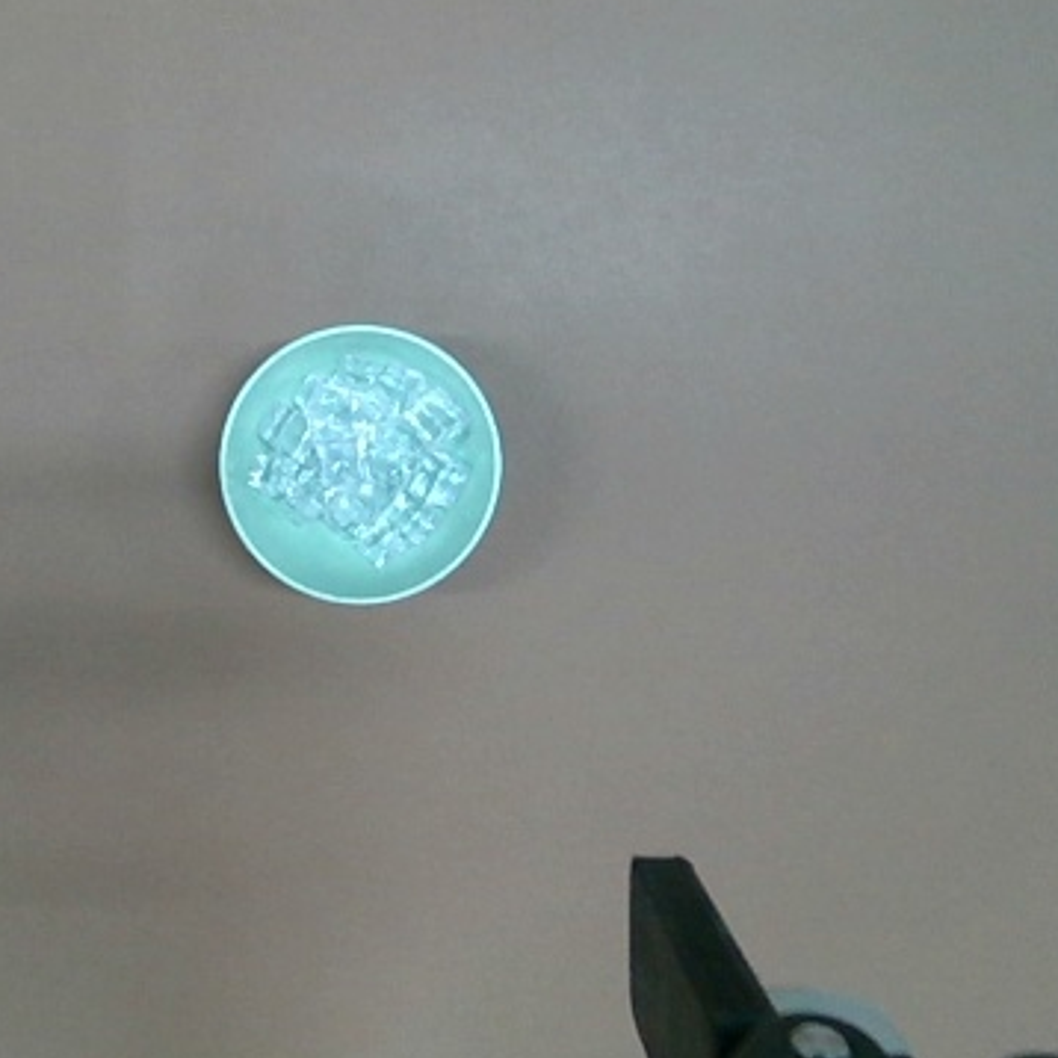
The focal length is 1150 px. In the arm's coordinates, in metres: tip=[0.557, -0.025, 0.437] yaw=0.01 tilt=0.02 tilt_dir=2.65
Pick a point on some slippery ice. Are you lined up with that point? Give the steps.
Slippery ice: at (356, 456)
Where the gripper would land: (352, 495)
Gap right in the image ≈ 0.001 m
Gap up in the image ≈ 0.020 m
Image right, in the arm's axes = (cos(yaw), sin(yaw)) = (cos(0.01), sin(0.01)) = (1.000, 0.010)
Image up, in the arm's axes = (-sin(yaw), cos(yaw)) = (-0.010, 1.000)
Move = gap right × image right + gap up × image up = 0.001 × (1.000, 0.010) + 0.020 × (-0.010, 1.000) = (0.001, 0.020) m
Target = tip + move = (0.557, -0.025) + (0.001, 0.020) = (0.558, -0.005) m
Length of the move = √(0.001² + 0.020²) = 0.02002 m
Lined up (within 0.02 m)? 0.02002 ≥ 0.02, so no
